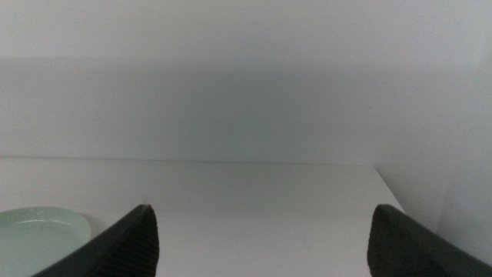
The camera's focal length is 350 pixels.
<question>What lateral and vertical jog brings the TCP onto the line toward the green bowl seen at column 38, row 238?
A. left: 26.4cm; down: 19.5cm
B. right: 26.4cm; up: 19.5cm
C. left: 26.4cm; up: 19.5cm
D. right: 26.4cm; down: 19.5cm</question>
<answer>A</answer>
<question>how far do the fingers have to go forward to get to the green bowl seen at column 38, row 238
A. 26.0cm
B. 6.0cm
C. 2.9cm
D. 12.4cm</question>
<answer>A</answer>
